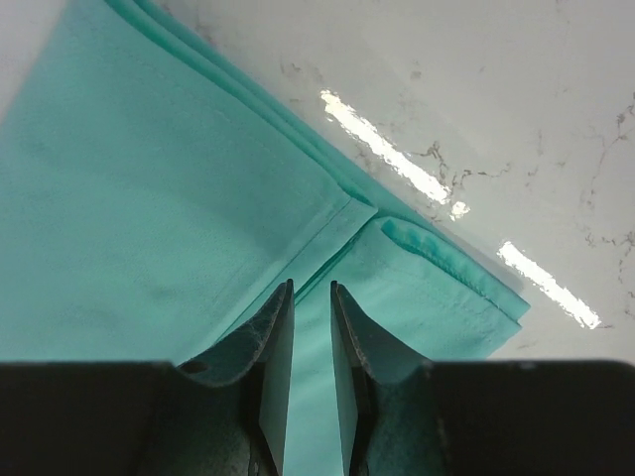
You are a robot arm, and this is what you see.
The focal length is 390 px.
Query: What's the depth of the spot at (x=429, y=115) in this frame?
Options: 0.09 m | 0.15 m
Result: 0.15 m
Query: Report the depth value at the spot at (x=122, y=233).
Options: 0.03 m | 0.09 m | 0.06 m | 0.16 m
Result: 0.16 m
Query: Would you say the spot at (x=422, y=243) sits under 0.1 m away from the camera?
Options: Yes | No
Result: No
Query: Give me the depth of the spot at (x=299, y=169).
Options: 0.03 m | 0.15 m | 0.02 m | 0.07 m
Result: 0.15 m
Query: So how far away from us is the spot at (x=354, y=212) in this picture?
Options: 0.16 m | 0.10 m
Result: 0.16 m
